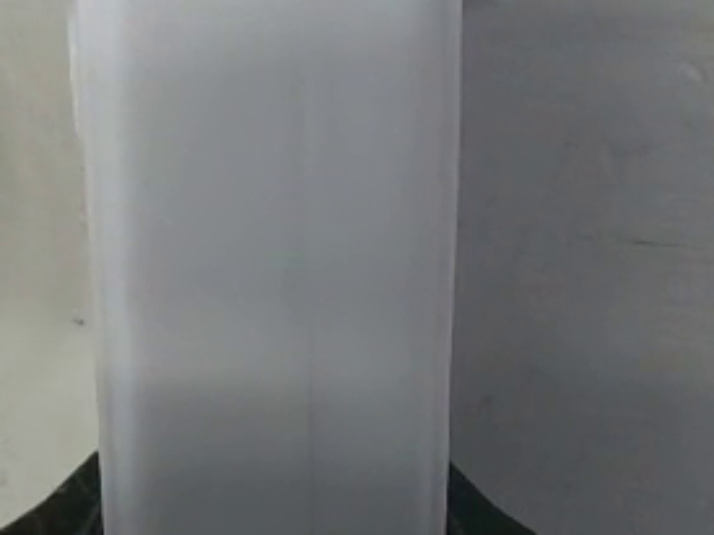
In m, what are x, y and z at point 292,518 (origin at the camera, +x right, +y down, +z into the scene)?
(-0.005, 0.020, 0.082)

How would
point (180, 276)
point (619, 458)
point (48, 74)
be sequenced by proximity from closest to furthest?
point (180, 276), point (619, 458), point (48, 74)

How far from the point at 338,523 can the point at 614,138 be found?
7.8 cm

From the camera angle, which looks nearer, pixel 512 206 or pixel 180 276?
pixel 180 276

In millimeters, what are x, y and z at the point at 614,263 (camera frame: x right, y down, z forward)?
(35, 0, 143)

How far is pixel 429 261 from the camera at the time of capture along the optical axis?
8.0cm

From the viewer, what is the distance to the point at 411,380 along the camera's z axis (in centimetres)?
8.1

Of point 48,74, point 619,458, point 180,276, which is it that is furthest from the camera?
point 48,74

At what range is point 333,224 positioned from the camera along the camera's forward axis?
7.8 cm

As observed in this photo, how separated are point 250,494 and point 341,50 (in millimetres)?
35

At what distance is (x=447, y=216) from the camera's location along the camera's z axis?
0.267 ft

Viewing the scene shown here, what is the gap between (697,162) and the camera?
0.136 meters

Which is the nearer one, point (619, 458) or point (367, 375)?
point (367, 375)

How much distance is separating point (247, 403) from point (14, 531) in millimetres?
35

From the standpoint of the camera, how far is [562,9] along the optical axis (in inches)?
5.52

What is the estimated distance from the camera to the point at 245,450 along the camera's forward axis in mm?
81

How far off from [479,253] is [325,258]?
75 mm

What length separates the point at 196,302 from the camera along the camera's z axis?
0.078 meters

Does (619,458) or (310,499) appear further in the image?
(619,458)

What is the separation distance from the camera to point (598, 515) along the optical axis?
0.489 ft

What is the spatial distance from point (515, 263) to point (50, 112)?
9.0 centimetres

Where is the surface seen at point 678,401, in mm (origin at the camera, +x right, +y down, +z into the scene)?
(44, 18, 141)
